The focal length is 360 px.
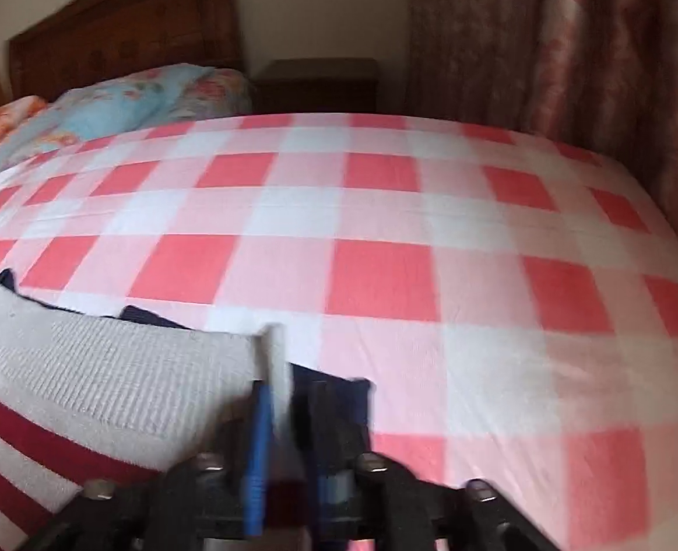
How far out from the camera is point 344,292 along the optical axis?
0.178 meters

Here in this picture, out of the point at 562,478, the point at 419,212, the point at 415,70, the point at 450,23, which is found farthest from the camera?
the point at 415,70

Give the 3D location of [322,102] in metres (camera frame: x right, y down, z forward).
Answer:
(-0.043, -0.652, 1.241)

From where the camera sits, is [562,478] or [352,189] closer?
[562,478]

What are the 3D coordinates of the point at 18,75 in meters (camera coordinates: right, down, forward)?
(-1.784, -1.246, 1.205)

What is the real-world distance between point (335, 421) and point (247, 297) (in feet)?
0.323

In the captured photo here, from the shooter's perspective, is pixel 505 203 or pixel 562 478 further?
pixel 505 203

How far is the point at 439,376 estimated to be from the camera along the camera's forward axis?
0.479ft

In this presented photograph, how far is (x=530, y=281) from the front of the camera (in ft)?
0.605

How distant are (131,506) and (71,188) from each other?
341 mm

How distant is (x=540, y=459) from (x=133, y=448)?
16.2 centimetres

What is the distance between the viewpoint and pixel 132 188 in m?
0.261

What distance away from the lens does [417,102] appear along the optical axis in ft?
3.940

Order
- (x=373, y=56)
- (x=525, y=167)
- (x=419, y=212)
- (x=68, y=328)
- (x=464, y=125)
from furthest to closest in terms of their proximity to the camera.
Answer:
(x=373, y=56), (x=464, y=125), (x=525, y=167), (x=419, y=212), (x=68, y=328)

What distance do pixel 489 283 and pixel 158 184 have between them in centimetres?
25.3

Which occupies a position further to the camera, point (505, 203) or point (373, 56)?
point (373, 56)

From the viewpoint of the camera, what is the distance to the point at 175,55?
1.276m

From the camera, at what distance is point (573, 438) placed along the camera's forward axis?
0.399 feet

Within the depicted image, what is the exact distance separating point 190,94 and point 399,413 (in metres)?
1.317

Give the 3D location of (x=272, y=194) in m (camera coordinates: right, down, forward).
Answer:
(-0.045, -0.056, 0.241)

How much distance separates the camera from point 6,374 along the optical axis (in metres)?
0.118

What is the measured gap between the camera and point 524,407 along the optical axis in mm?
134

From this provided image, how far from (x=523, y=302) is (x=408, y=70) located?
1.411 meters
